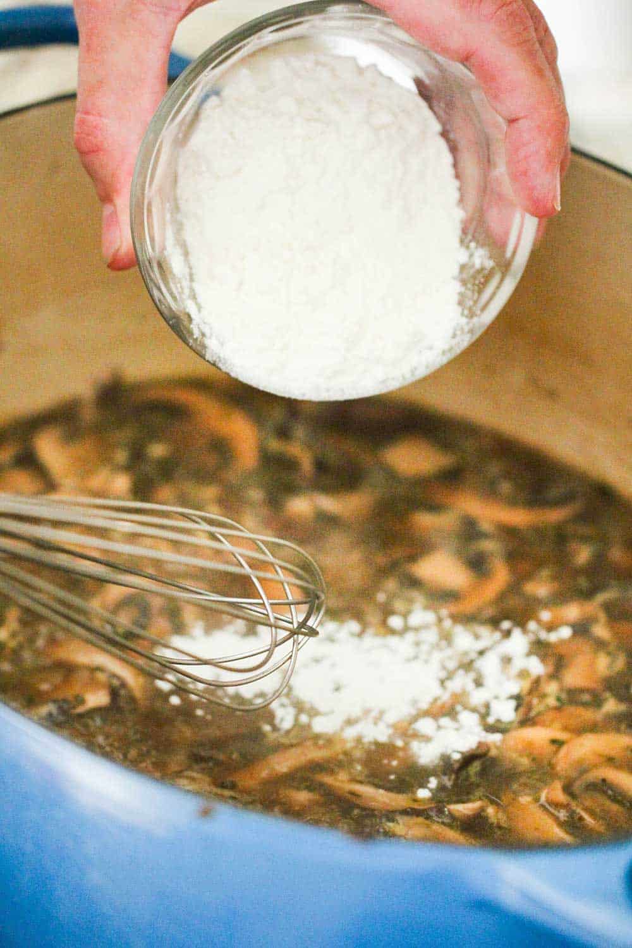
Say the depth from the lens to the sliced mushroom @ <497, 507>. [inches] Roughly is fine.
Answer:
The depth is 16 inches.
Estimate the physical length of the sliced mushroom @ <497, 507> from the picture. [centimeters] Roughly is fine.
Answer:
4 centimeters or so.
